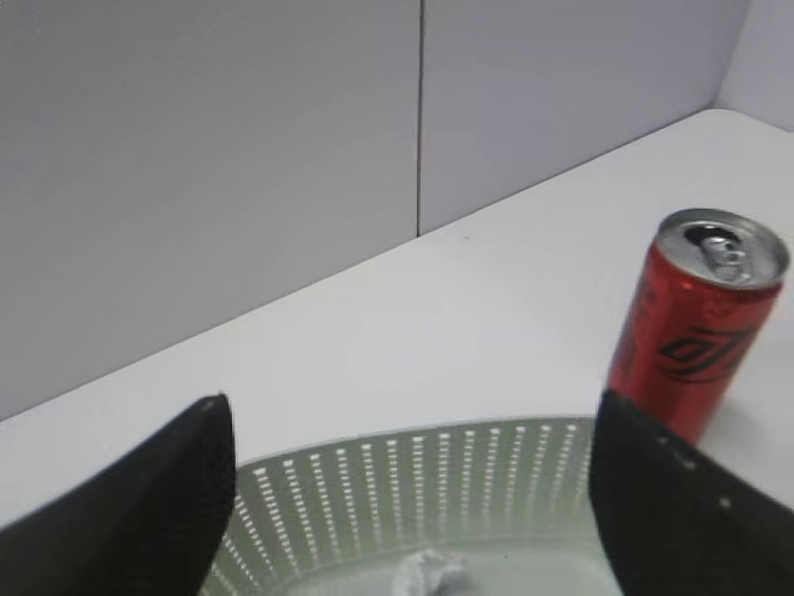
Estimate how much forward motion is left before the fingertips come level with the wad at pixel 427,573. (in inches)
4.9

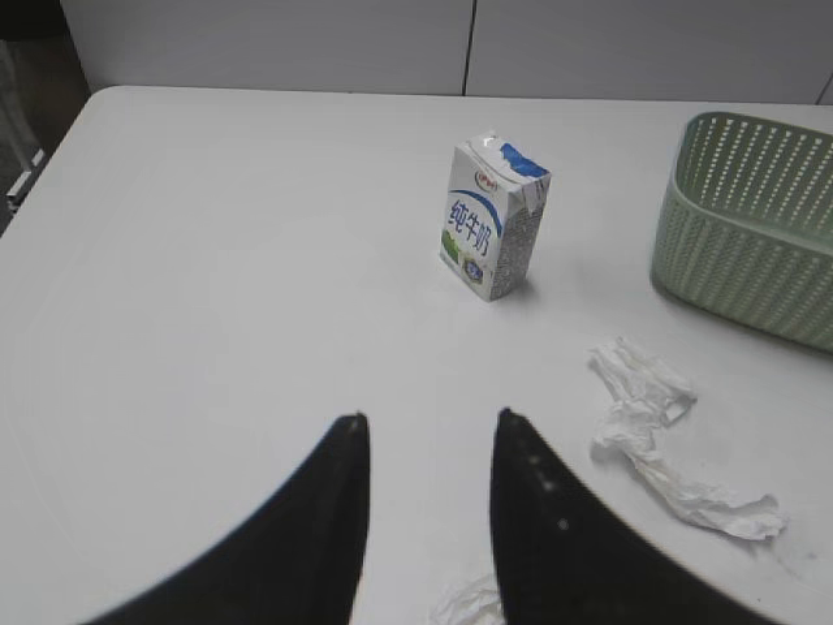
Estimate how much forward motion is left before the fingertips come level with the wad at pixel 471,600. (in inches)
6.3

